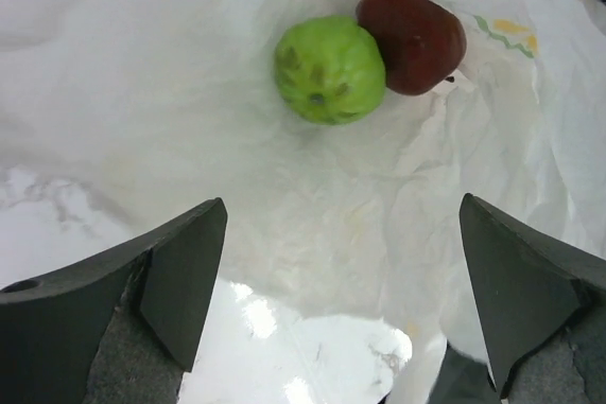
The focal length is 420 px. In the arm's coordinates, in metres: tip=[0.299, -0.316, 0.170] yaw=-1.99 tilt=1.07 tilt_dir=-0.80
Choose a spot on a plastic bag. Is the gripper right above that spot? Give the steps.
Plastic bag: pixel (140, 30)
Going straight down, the gripper lands at: (213, 198)
Gap right in the picture ≈ -0.050 m
Gap up in the picture ≈ 0.104 m
Picture right, in the arm's axes = (cos(yaw), sin(yaw)) = (cos(-1.99), sin(-1.99)) = (-0.407, -0.913)
Picture up, in the arm's axes = (-sin(yaw), cos(yaw)) = (0.913, -0.407)
Move = gap right · picture right + gap up · picture up = -0.050 · (-0.407, -0.913) + 0.104 · (0.913, -0.407) = (0.115, 0.003) m
New position = tip + move = (0.299, -0.316) + (0.115, 0.003) = (0.414, -0.313) m
Length of the move = √(0.115² + 0.003²) = 0.115 m
Lined up (within 0.02 m)? 0.115 ≥ 0.02, so no
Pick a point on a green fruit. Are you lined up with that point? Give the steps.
Green fruit: pixel (331, 77)
Going straight down, the gripper lands at: (213, 198)
Gap right in the picture ≈ 0.054 m
Gap up in the picture ≈ 0.076 m
Picture right, in the arm's axes = (cos(yaw), sin(yaw)) = (cos(-1.99), sin(-1.99)) = (-0.407, -0.913)
Picture up, in the arm's axes = (-sin(yaw), cos(yaw)) = (0.913, -0.407)
Move = gap right · picture right + gap up · picture up = 0.054 · (-0.407, -0.913) + 0.076 · (0.913, -0.407) = (0.047, -0.080) m
New position = tip + move = (0.299, -0.316) + (0.047, -0.080) = (0.346, -0.396) m
Length of the move = √(0.047² + (-0.080)²) = 0.093 m
Lined up (within 0.02 m)? 0.093 ≥ 0.02, so no
